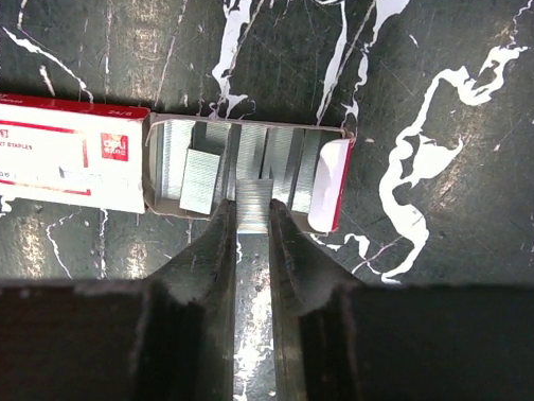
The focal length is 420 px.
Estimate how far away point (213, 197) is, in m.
0.159
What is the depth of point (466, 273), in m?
0.169
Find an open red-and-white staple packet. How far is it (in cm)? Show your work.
Location: (50, 155)
Edges: (143, 212), (153, 113)
Size in the image = √((153 − 143)² + (212 − 113)²) = 100 px
Physical size ≈ 3.8 cm
Depth = focal length × physical size ÷ size in the image = 420 × 3.8 ÷ 100 = 16.0 cm
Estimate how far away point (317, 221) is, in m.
0.153
